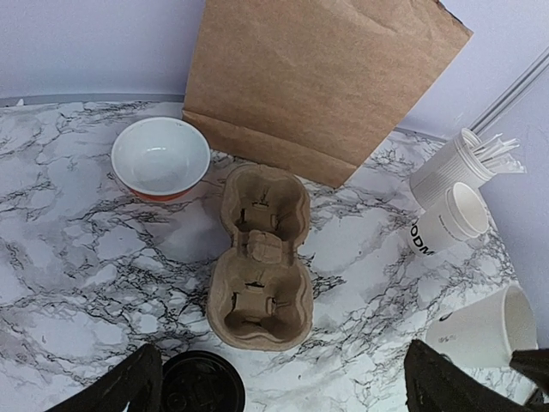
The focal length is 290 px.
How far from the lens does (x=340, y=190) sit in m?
0.462

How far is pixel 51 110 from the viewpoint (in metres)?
0.339

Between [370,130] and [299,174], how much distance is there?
134 mm

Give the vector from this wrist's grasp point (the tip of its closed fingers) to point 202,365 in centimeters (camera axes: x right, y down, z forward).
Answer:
(-7.4, 9.2, 14.9)

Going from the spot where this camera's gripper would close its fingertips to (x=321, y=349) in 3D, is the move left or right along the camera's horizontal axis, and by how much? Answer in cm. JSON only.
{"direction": "right", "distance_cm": 4.9}

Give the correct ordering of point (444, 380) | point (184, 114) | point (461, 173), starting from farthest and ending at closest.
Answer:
point (461, 173) → point (184, 114) → point (444, 380)

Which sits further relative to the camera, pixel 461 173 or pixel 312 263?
pixel 461 173

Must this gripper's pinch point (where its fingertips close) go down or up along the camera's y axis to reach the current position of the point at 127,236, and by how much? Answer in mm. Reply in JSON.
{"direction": "up", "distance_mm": 24}

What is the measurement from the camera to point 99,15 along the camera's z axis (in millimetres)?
290

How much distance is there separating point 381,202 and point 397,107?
20.9cm

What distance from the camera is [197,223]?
34.7cm

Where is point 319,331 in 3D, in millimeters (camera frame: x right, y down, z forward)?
(49, 147, 332)

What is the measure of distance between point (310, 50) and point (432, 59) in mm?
132

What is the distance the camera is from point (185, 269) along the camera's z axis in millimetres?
313

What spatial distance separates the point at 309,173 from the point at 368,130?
0.400 feet

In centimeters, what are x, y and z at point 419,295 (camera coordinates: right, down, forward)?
(22.5, 13.5, 41.5)

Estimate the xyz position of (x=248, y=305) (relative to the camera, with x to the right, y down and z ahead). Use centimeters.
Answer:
(-3.5, 10.3, 30.7)

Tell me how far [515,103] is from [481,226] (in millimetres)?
556

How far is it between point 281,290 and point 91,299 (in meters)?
0.213

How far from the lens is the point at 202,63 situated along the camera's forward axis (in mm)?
286

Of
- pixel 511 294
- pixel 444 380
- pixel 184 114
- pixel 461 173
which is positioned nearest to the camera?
pixel 444 380

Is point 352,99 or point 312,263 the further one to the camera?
point 312,263

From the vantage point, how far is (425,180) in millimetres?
508

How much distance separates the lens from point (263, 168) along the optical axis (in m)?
0.354

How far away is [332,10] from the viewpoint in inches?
8.65

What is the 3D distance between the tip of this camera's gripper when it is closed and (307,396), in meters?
0.251

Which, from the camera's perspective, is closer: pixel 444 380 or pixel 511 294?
pixel 444 380
